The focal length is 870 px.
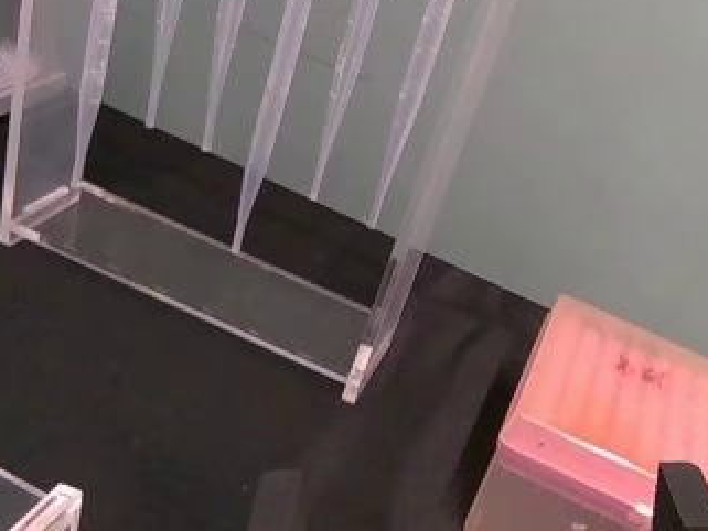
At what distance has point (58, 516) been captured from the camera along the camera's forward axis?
0.163m

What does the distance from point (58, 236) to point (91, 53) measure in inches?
3.09

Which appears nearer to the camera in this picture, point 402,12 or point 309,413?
point 309,413

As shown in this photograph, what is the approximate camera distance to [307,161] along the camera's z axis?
0.814 meters

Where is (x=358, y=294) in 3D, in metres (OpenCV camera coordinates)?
(0.002, 0.012, 0.390)

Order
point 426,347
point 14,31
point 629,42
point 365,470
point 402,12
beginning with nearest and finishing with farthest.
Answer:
point 365,470 → point 426,347 → point 14,31 → point 629,42 → point 402,12

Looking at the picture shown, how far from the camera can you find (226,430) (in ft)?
1.014

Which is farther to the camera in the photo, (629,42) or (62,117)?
(629,42)

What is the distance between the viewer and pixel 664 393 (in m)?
0.292

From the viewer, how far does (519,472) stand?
27.4cm

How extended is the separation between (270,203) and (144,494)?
18.0 centimetres

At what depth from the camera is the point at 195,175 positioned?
0.433m

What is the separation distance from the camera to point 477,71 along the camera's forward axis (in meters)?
0.273

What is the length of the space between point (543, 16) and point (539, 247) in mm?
211

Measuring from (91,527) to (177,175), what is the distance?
20.2cm

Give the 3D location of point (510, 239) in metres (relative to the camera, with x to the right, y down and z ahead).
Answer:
(0.141, -0.024, 0.773)

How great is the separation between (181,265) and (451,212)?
44.5 cm

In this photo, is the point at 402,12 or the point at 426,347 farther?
the point at 402,12

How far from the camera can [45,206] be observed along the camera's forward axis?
1.184 feet

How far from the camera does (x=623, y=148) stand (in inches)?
27.22

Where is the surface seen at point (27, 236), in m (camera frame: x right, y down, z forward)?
(-0.130, -0.012, 0.356)

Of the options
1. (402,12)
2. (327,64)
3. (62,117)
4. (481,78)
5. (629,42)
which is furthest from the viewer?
(327,64)

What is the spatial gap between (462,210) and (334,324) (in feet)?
1.422
